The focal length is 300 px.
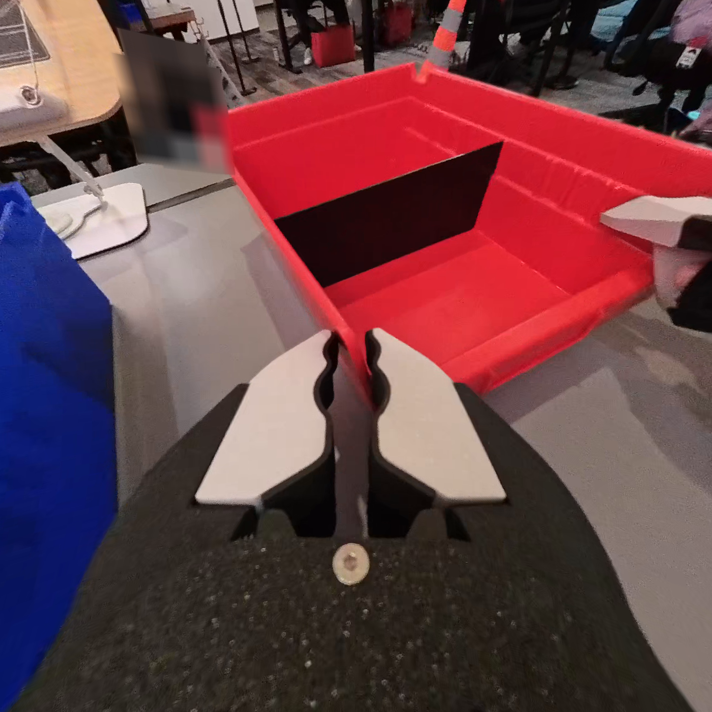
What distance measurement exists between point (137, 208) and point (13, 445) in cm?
36.7

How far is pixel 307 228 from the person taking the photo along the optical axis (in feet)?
0.69

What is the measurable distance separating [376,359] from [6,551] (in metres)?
0.15

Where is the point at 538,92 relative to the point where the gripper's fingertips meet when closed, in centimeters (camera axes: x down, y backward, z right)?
(-114.8, -117.2, 80.4)

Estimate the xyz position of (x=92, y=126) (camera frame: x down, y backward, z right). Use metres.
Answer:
(-0.937, -1.219, -1.073)

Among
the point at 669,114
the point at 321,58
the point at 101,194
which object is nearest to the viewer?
the point at 101,194

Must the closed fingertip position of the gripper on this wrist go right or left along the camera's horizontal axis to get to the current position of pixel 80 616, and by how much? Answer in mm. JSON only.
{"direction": "left", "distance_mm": 41}

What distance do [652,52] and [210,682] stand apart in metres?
2.22

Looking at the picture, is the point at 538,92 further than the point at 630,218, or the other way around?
the point at 538,92

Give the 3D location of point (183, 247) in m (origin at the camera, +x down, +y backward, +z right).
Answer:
(-0.119, -0.329, -0.191)

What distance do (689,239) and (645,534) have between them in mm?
142

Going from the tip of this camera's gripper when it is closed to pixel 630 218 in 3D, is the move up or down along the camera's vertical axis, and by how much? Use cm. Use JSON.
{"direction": "up", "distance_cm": 6.8}

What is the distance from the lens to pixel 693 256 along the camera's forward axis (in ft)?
0.49

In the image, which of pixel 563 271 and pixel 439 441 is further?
pixel 563 271

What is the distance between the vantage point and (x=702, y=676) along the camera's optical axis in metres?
0.12

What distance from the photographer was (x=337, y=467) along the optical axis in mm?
178

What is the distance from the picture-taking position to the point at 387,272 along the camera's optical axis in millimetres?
264

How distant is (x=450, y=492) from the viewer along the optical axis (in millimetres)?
64

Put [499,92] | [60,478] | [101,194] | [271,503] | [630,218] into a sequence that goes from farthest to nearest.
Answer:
[101,194]
[499,92]
[630,218]
[60,478]
[271,503]

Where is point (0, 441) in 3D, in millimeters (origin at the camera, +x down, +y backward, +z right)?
(34, -120, -143)

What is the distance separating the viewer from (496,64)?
2310 mm

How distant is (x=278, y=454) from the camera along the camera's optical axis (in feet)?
0.23

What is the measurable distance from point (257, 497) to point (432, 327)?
7.45 inches

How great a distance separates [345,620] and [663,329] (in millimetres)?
282

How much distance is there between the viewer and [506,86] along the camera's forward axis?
2438 mm

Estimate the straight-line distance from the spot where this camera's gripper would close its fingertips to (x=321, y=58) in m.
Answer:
4.49

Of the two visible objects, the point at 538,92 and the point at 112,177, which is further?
the point at 538,92
